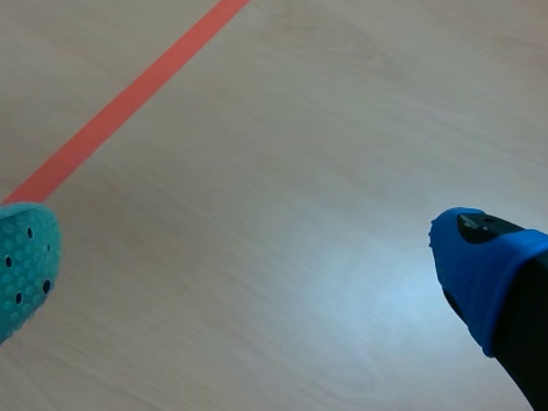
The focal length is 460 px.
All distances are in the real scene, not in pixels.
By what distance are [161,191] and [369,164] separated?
0.511ft

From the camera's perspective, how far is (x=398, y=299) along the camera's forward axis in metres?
0.30

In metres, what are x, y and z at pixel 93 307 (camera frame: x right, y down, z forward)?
(-0.111, 0.063, 0.280)

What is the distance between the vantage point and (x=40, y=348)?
0.876 ft

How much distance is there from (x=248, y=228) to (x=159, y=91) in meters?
0.13

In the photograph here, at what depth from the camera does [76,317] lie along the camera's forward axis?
27.7 centimetres

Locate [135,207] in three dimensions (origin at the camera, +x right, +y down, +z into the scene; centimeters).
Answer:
(-9.4, 0.2, 31.2)

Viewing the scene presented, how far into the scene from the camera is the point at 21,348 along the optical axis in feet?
0.87

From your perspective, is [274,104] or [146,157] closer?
[146,157]

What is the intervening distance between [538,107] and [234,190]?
28.0 cm

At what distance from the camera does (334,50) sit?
394 millimetres

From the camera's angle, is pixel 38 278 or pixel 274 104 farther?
pixel 274 104

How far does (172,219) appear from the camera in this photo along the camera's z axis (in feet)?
1.02

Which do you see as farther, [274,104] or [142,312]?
[274,104]

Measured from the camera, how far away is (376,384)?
10.99 inches

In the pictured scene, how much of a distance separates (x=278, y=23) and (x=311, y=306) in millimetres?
249

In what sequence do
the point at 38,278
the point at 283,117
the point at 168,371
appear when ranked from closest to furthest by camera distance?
the point at 38,278
the point at 168,371
the point at 283,117

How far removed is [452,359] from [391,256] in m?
0.08

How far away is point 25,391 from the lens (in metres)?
0.26

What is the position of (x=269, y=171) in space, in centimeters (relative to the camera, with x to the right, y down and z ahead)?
(-0.3, -2.5, 33.6)

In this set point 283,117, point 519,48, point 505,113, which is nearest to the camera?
point 283,117

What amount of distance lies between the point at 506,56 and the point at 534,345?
41.0cm

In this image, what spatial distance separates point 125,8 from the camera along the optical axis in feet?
1.27
